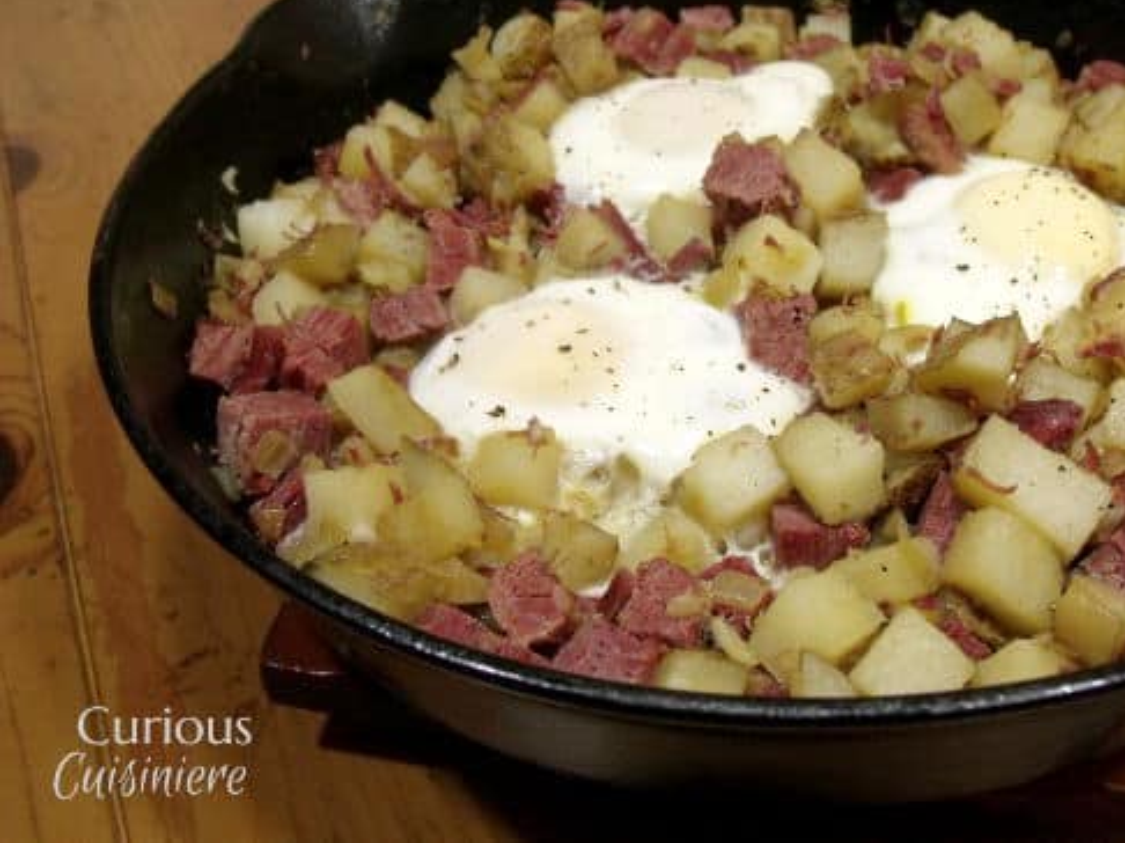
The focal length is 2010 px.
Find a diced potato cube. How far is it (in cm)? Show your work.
Location: (1031, 485)
Opposite edges: (966, 448), (1096, 524)
Size in the image = √((1096 - 966)² + (524 - 448)²) = 151 px
Real size ≈ 2.8 cm
Depth = focal length · real size / size in the image = 2010 · 2.8 / 151 = 37.3 cm
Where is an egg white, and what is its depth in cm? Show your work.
Location: (605, 387)
Opposite edges: (415, 369), (809, 401)
Size in the image = √((809 - 415)² + (401 - 369)²) = 395 px
Real size ≈ 8.2 cm
Depth = focal length · real size / size in the image = 2010 · 8.2 / 395 = 41.7 cm
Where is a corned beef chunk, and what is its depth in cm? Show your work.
Location: (473, 633)
Opposite edges: (422, 612), (545, 663)
Size in the image = √((545 - 422)² + (663 - 612)²) = 133 px
Real size ≈ 2.4 cm
Depth = focal length · real size / size in the image = 2010 · 2.4 / 133 = 36.3 cm
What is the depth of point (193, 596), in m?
0.42
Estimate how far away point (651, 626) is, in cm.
37.0
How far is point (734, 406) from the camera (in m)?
0.41
